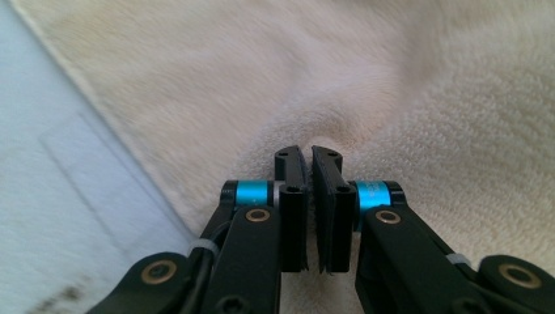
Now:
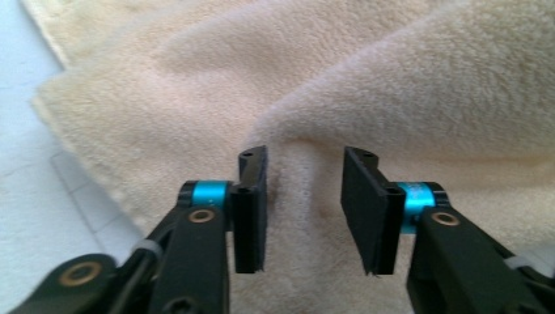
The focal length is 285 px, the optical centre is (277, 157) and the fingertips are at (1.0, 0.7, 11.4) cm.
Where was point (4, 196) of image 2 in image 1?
[0, 182]
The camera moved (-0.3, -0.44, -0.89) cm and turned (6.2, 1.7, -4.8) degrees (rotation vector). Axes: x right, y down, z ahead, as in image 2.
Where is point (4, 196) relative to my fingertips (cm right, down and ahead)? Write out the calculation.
Same point in image 1: (0, 182)
Lens distortion: small
Without the rotation = (0, 182) rotated by (-6.2, -1.7, 4.8) degrees = (-23, 190)
Disparity in x = -23 − 4 = -27 px
Pixels from centre = -23 − 277 = -300 px
Depth = (focal length × move right − pixels from centre × move ahead) / disparity = (285 × (-0.3) − (-300) × (-0.89)) / (-27) = (-85.5 − 267) / (-27) = -352.5 / (-27) = 13.1 cm
Right of the camera ≈ -12.7 cm
Down from the camera ≈ 1.8 cm
From the fingertips = (right, down, depth) − fingertips = (-12.7, 1.8, 13.1) − (1.0, 0.7, 11.4) = (-13.7, 1.1, 1.7) cm
Between the fingers? no
